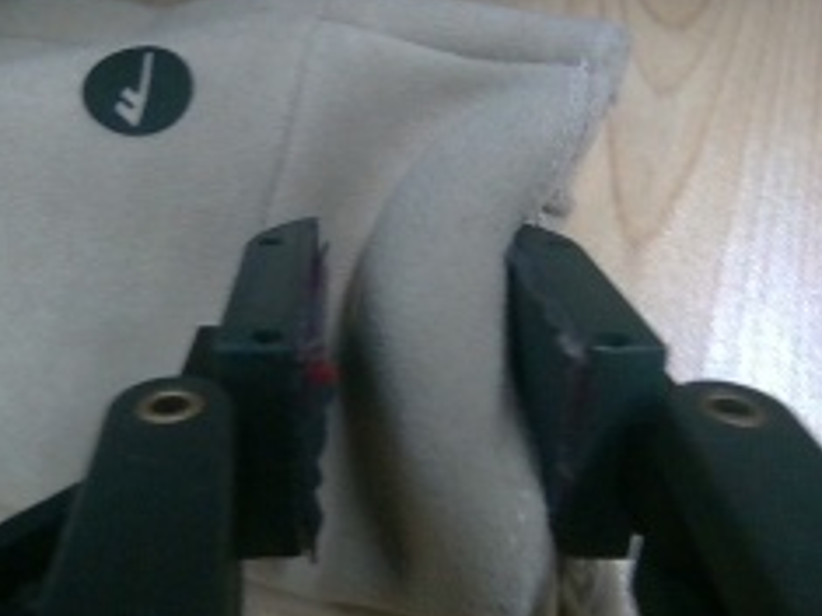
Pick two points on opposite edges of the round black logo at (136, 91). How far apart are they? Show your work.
Real size ≈ 1.9 cm
Edges: (85, 91), (190, 91)
Size in the image = 190 - 85 = 105 px
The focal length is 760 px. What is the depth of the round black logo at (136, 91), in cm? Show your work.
Depth = focal length × real size / size in the image = 760 × 1.9 / 105 = 13.8 cm
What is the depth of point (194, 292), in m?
0.11
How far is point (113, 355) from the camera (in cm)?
10.8
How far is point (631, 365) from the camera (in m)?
0.07
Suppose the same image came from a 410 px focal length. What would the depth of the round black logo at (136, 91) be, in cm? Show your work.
Depth = focal length × real size / size in the image = 410 × 1.9 / 105 = 7.4 cm
